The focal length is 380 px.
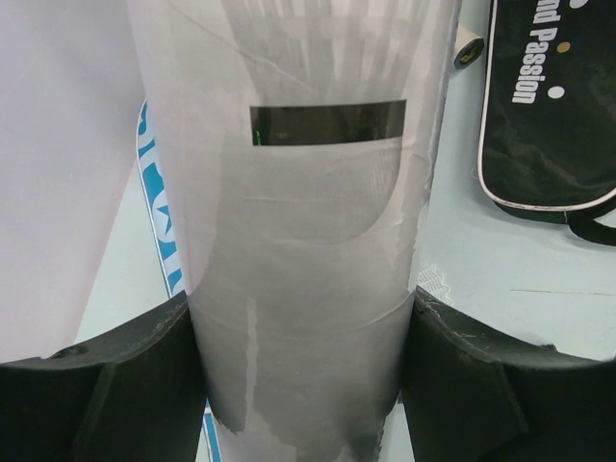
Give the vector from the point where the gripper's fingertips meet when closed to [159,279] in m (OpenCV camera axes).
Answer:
(-0.224, 0.050, 0.408)

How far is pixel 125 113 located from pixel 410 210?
0.687 meters

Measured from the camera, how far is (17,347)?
24.72 inches

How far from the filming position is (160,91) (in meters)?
0.069

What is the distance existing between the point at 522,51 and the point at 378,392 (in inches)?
12.68

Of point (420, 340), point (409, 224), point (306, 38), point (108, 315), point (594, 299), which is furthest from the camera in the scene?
point (108, 315)

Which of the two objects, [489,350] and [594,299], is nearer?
[489,350]

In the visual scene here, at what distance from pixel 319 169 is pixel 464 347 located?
0.046m

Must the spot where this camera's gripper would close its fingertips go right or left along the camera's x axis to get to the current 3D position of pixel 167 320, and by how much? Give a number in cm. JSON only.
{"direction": "left", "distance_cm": 3.4}

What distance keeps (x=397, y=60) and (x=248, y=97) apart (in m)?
0.026

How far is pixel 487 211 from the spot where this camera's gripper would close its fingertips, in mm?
228

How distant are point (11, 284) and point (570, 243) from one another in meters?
0.744

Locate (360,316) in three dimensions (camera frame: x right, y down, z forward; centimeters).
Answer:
(1.1, 1.8, 8.4)

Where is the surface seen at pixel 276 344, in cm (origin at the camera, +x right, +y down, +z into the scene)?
(-0.8, 2.4, 8.4)

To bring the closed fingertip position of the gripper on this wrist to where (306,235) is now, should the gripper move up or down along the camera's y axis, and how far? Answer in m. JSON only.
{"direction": "up", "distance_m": 0.017}

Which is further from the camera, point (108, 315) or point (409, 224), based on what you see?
point (108, 315)

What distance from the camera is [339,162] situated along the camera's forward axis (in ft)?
0.217

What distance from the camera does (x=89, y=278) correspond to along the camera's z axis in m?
0.680

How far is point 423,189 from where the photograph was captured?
0.271ft

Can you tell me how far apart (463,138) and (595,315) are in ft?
0.571

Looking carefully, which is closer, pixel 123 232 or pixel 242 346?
pixel 242 346

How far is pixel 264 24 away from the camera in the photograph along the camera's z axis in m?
0.057

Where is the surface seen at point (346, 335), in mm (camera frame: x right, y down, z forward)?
(8, 23, 84)

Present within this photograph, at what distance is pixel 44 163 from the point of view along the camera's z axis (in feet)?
1.888

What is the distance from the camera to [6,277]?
23.02 inches

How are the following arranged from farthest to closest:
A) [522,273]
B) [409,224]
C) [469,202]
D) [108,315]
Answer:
1. [108,315]
2. [469,202]
3. [522,273]
4. [409,224]

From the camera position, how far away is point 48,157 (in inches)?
22.75
